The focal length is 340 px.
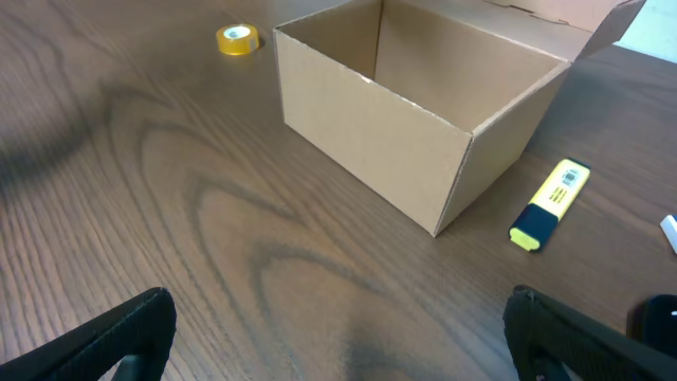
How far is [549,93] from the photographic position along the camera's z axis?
252mm

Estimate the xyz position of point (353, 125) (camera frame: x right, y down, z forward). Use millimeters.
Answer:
(14, -49, 267)

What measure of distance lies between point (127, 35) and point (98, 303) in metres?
0.429

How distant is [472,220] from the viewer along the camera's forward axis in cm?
27.7

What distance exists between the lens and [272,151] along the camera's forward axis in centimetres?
32.9

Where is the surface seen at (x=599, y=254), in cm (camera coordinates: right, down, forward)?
(19.9, 4.9, 25.7)

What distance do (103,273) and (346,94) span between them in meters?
0.217

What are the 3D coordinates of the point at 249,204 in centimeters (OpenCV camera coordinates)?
(-7.2, 1.3, 28.6)

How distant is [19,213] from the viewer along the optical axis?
278mm

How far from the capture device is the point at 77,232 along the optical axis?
266mm

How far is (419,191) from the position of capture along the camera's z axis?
248 millimetres

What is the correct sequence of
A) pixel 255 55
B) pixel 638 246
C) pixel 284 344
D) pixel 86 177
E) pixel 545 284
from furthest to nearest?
pixel 255 55 > pixel 86 177 > pixel 638 246 > pixel 545 284 > pixel 284 344

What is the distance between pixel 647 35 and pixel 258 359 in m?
0.630

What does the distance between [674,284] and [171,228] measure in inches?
14.59

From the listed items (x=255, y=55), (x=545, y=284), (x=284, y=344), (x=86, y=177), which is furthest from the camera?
(x=255, y=55)

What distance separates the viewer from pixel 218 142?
1.111 ft

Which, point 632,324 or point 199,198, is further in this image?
point 199,198

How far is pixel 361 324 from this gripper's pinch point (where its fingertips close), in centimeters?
13.7

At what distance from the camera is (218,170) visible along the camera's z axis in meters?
0.311

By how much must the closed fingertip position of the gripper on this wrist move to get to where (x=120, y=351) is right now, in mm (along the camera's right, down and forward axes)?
(-47, 1, -20)

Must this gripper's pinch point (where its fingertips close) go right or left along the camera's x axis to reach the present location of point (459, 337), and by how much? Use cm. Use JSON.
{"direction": "right", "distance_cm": 7.8}

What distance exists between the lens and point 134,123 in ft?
1.172

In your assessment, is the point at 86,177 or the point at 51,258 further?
the point at 86,177

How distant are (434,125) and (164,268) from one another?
21.0 cm

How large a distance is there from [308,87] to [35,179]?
257 mm

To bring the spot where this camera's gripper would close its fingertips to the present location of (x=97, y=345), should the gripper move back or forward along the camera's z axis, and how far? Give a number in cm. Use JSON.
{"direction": "back", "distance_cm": 2.7}

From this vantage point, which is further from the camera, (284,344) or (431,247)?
(431,247)
